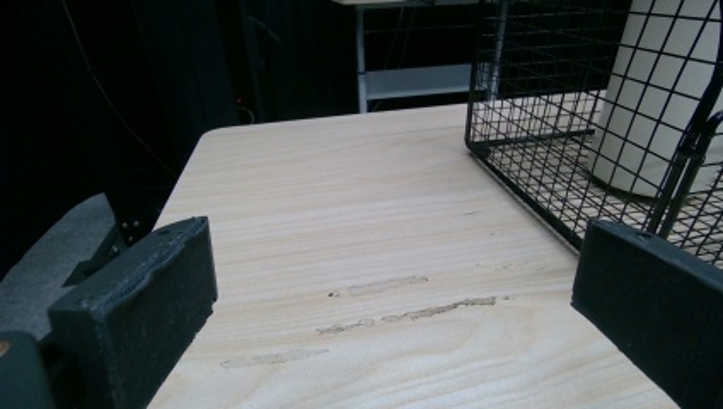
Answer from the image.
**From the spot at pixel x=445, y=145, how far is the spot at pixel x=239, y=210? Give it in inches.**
The actual distance between the spot at pixel x=445, y=145 and the spot at pixel x=239, y=210 is close to 8.7 inches.

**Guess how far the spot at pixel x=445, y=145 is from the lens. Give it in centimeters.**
The depth of the spot at pixel x=445, y=145 is 39.5 centimeters.

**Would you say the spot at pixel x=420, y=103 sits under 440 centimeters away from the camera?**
Yes.

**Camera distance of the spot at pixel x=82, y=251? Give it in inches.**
The spot at pixel x=82, y=251 has a depth from the camera of 59.9 inches.

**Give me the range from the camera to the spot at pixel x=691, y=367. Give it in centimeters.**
The z-distance from the camera to the spot at pixel x=691, y=367 is 6.0 centimeters.

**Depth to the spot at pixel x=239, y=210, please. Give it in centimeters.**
The distance between the lens and the spot at pixel x=239, y=210 is 30.8 centimeters.

